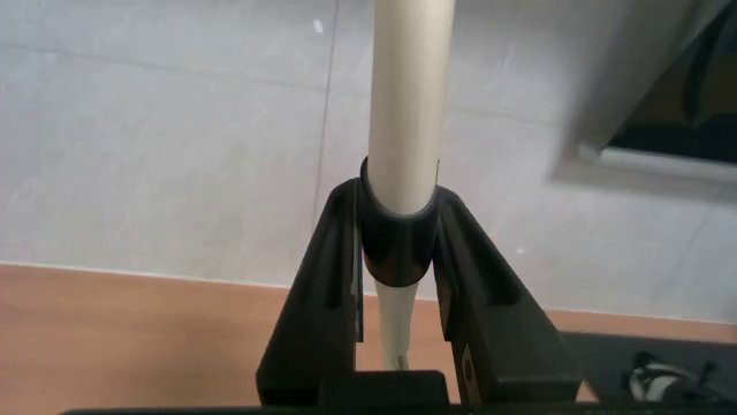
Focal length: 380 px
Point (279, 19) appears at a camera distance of 56.2 centimetres.
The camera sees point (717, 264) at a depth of 89.9 centimetres.
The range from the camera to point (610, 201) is 77.2 centimetres.
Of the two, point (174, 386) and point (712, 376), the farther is point (712, 376).
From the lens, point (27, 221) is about 69.2 centimetres away.
